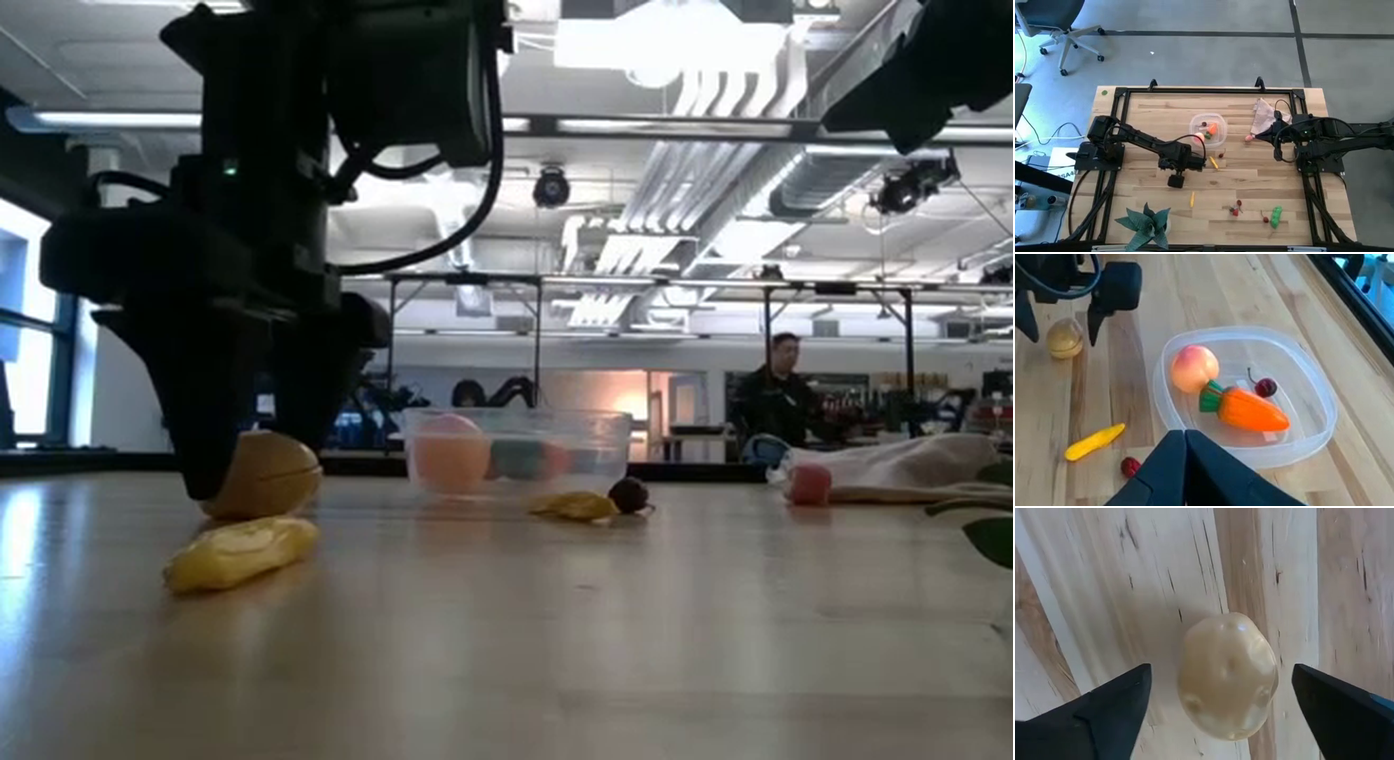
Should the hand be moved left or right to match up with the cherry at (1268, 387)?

Right.

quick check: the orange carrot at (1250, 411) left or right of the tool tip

Right.

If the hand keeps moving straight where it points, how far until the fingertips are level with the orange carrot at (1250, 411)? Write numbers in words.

Nine inches.

